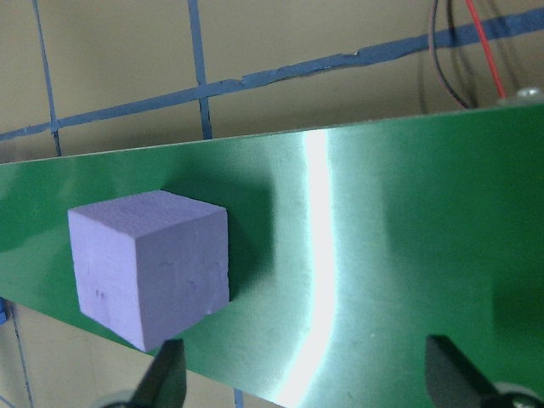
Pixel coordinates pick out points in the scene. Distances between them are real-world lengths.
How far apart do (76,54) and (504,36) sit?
38.3cm

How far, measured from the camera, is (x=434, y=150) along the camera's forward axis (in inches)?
5.99

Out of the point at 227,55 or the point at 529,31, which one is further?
the point at 227,55

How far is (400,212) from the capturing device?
0.165 meters

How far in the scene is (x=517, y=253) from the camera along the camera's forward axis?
0.468 feet

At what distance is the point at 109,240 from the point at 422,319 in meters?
0.149

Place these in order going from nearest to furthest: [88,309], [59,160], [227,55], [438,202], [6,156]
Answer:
[438,202], [88,309], [227,55], [59,160], [6,156]

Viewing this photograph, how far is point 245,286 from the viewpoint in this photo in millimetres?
226

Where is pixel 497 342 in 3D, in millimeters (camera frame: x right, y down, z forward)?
(86, 54, 152)

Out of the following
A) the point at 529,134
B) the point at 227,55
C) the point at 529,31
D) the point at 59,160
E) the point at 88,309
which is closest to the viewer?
the point at 529,134

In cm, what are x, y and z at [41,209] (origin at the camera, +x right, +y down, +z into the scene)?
(-21.4, 0.6, 35.9)

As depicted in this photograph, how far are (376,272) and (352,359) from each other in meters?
0.048

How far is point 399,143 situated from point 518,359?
0.311ft

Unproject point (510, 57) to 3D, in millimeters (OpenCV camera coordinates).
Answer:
(114, -71, 189)

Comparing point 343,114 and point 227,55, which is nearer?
point 343,114

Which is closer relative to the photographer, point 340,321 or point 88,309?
point 340,321

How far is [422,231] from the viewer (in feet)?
0.530

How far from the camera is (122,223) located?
196mm

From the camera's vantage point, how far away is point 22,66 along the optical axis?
0.465 m

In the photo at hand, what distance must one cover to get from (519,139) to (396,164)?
0.044m

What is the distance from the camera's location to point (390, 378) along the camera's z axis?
7.16 inches

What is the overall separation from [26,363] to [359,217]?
710 mm

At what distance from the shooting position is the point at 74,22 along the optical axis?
38.9 centimetres
